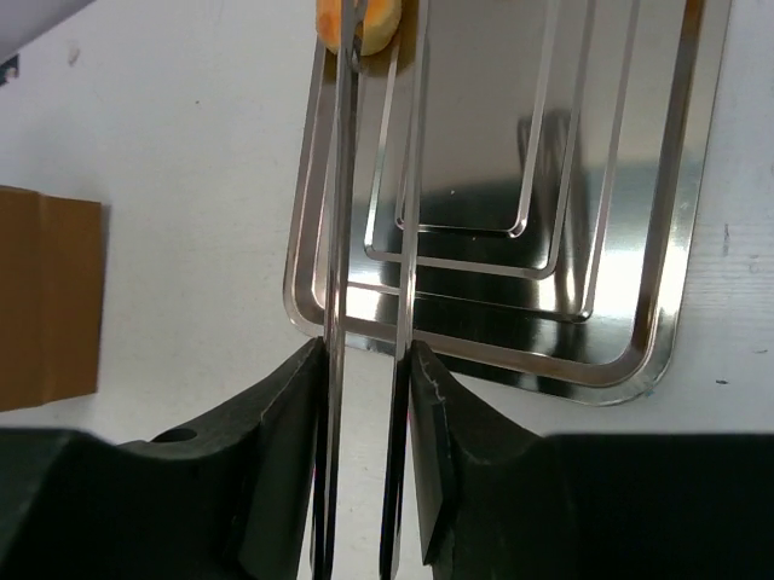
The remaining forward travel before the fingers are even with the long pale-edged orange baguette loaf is twenty-six centimetres.
